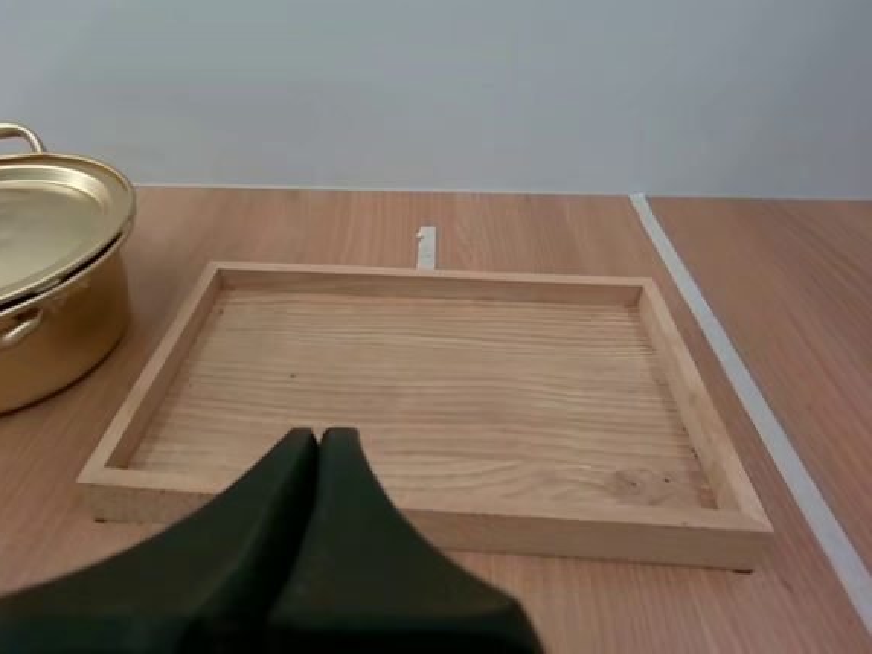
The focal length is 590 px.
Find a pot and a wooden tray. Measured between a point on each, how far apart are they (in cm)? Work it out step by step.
Pot: pixel (12, 307), depth ≈ 24.8 cm
Wooden tray: pixel (534, 416), depth ≈ 27.3 cm
Offset across the image ≈ 23.2 cm
Depth offset = 27.3 - 24.8 = 2.5 cm
Distance = √(offset across the image² + depth offset²) = √(23.2² + 2.5²) = 23.3 cm
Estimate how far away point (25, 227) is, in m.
0.293
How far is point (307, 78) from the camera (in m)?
0.435
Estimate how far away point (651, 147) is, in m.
0.444
